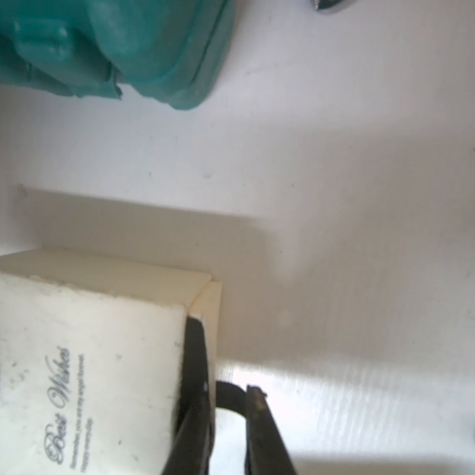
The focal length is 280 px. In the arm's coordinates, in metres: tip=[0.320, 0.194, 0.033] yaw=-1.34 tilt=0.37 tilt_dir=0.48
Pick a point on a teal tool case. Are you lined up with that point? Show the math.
Teal tool case: pixel (63, 48)
Spot straight below the gripper: (226, 373)
Offset right in the picture ≈ -0.039 m
Offset up in the picture ≈ 0.099 m
Picture right, in the arm's axes = (cos(yaw), sin(yaw)) = (cos(-1.34), sin(-1.34)) = (0.229, -0.973)
Picture up, in the arm's axes = (-sin(yaw), cos(yaw)) = (0.973, 0.229)
Move = offset right × picture right + offset up × picture up = -0.039 × (0.229, -0.973) + 0.099 × (0.973, 0.229) = (0.087, 0.061) m
Goal = tip + move = (0.320, 0.194) + (0.087, 0.061) = (0.407, 0.255) m
Distance to move = √(0.087² + 0.061²) = 0.106 m
Lined up (within 0.02 m)? 0.106 ≥ 0.02, so no
